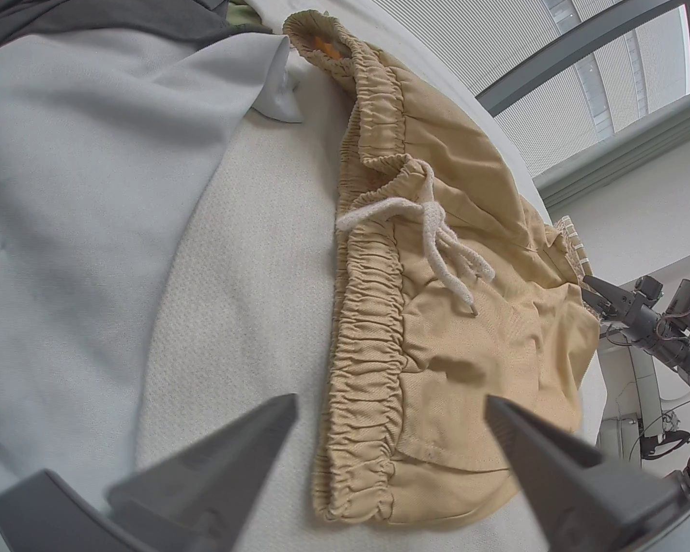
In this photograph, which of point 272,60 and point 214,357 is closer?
point 214,357

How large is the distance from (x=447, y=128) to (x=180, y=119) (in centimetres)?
14.2

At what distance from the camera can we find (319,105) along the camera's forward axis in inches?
5.88

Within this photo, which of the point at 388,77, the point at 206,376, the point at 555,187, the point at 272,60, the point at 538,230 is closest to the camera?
the point at 206,376

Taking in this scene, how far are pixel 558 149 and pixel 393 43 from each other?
1.581 m

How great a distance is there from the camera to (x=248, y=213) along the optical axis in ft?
0.317

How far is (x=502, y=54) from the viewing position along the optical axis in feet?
2.636

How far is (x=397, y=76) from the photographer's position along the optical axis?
0.126 meters

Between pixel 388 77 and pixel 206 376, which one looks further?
pixel 388 77

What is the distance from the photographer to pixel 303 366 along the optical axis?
0.293ft

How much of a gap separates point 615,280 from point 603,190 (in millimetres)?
696

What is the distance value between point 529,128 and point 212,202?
1726 millimetres

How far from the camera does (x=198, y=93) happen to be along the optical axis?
7.5 cm

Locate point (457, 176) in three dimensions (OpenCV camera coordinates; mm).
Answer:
(74, -67, 149)

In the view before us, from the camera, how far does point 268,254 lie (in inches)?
3.86

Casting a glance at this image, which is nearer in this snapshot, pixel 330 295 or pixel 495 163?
pixel 330 295

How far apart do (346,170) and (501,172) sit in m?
0.110

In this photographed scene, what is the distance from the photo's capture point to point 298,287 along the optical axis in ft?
0.331

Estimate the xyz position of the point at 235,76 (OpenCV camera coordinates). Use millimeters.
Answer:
(-52, -87, 90)

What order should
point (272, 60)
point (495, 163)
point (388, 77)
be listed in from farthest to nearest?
1. point (495, 163)
2. point (388, 77)
3. point (272, 60)

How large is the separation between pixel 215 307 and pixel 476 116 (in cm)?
74.7

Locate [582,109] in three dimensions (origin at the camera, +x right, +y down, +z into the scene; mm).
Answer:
(1322, -984, 865)

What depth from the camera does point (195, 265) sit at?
0.077 m
